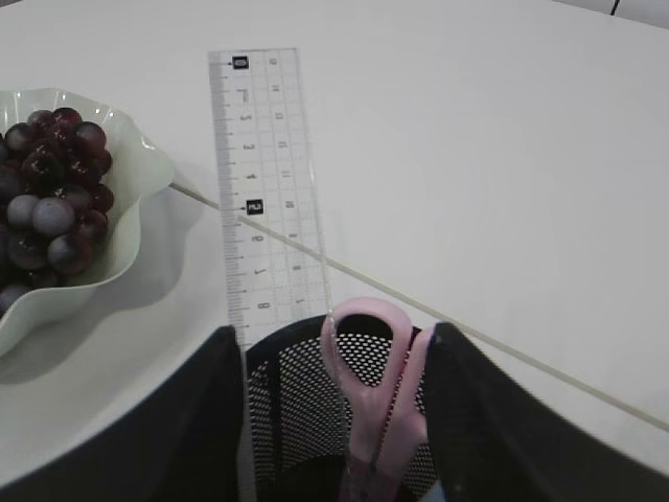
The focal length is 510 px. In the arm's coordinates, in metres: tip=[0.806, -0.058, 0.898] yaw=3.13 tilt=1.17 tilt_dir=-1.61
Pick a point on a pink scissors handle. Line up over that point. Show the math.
Pink scissors handle: at (370, 402)
Spot straight below the gripper: (308, 482)
Offset right in the image ~ 0.016 m
Offset up in the image ~ 0.003 m
Image right, in the arm's axes = (cos(yaw), sin(yaw)) = (cos(3.13), sin(3.13)) = (-1.000, 0.012)
Image up, in the arm's axes = (-sin(yaw), cos(yaw)) = (-0.012, -1.000)
Move = offset right * image right + offset up * image up = 0.016 * (-1.000, 0.012) + 0.003 * (-0.012, -1.000) = (-0.016, -0.003) m
Goal = tip + move = (0.806, -0.058) + (-0.016, -0.003) = (0.790, -0.061) m
Distance to move = sqrt((-0.016)**2 + (-0.003)**2) = 0.016 m
Lined up before moving (within 0.02 m)? 0.016 < 0.02, so yes
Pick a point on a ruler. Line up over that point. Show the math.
Ruler: at (277, 284)
Spot straight below the gripper: (308, 482)
Offset right in the image ~ -0.013 m
Offset up in the image ~ 0.027 m
Image right, in the arm's axes = (cos(yaw), sin(yaw)) = (cos(3.13), sin(3.13)) = (-1.000, 0.012)
Image up, in the arm's axes = (-sin(yaw), cos(yaw)) = (-0.012, -1.000)
Move = offset right * image right + offset up * image up = -0.013 * (-1.000, 0.012) + 0.027 * (-0.012, -1.000) = (0.013, -0.027) m
Goal = tip + move = (0.806, -0.058) + (0.013, -0.027) = (0.819, -0.085) m
Distance to move = sqrt(0.013**2 + (-0.027)**2) = 0.030 m
Lined up before moving (within 0.02 m)? 0.030 >= 0.02, so no
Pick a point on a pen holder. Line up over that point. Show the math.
Pen holder: at (289, 413)
Spot straight below the gripper: (308, 482)
Offset right in the image ~ -0.008 m
Offset up in the image ~ 0.007 m
Image right, in the arm's axes = (cos(yaw), sin(yaw)) = (cos(3.13), sin(3.13)) = (-1.000, 0.012)
Image up, in the arm's axes = (-sin(yaw), cos(yaw)) = (-0.012, -1.000)
Move = offset right * image right + offset up * image up = -0.008 * (-1.000, 0.012) + 0.007 * (-0.012, -1.000) = (0.008, -0.007) m
Goal = tip + move = (0.806, -0.058) + (0.008, -0.007) = (0.814, -0.065) m
Distance to move = sqrt(0.008**2 + (-0.007)**2) = 0.011 m
Lined up before moving (within 0.02 m)? 0.011 < 0.02, so yes
